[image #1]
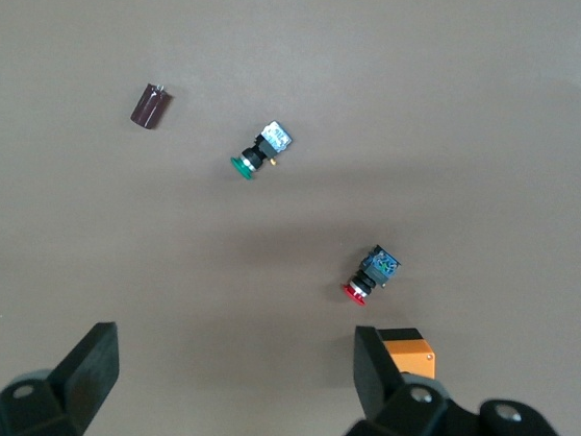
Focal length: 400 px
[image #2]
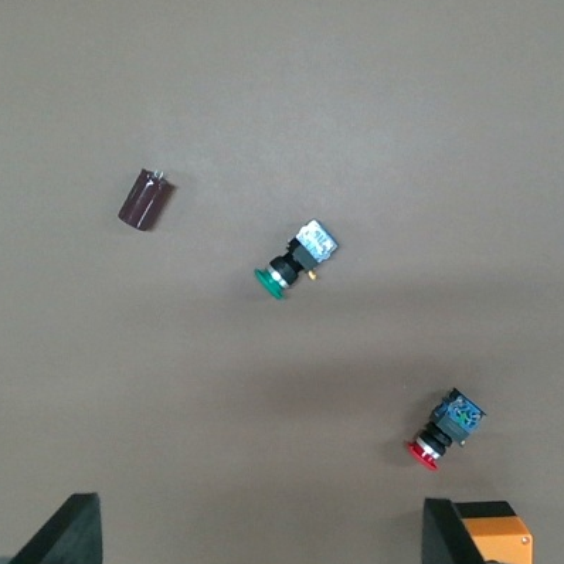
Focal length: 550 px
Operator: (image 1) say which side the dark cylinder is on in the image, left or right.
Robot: left
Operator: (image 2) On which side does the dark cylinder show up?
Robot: left
